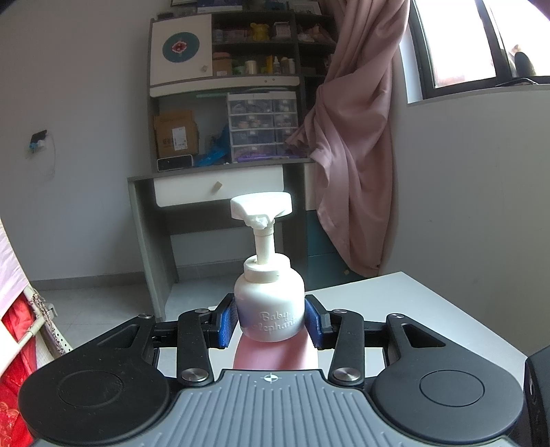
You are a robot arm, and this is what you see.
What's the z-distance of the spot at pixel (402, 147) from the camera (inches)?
43.4 inches
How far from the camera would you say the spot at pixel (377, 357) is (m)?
0.312 meters
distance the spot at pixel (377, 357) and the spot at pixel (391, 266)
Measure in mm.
1205 millimeters
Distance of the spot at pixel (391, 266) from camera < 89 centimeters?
no
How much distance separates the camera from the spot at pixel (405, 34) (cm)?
88.4 centimeters
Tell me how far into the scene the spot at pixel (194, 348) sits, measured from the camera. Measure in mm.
76 millimeters
